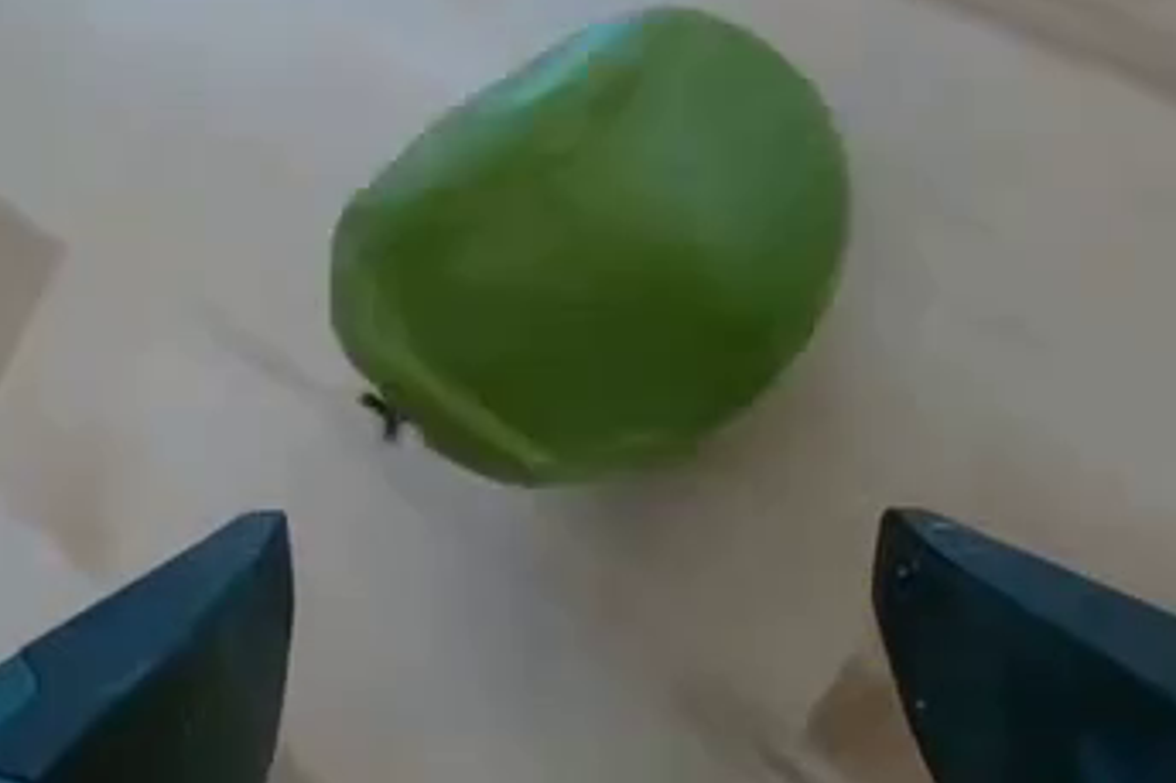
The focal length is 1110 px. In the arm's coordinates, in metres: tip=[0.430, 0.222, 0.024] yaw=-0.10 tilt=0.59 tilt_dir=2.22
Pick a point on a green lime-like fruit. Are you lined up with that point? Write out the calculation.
Green lime-like fruit: pixel (589, 247)
Going straight down, the gripper lands at: (671, 536)
Gap right in the picture ≈ 0.004 m
Gap up in the picture ≈ 0.028 m
Picture right, in the arm's axes = (cos(yaw), sin(yaw)) = (cos(-0.10), sin(-0.10)) = (0.995, -0.100)
Picture up, in the arm's axes = (-sin(yaw), cos(yaw)) = (0.100, 0.995)
Move = gap right · picture right + gap up · picture up = 0.004 · (0.995, -0.100) + 0.028 · (0.100, 0.995) = (0.007, 0.027) m
New position = tip + move = (0.430, 0.222) + (0.007, 0.027) = (0.437, 0.249) m
Distance to move = √(0.007² + 0.027²) = 0.028 m
Lined up (within 0.02 m)? 0.028 ≥ 0.02, so no
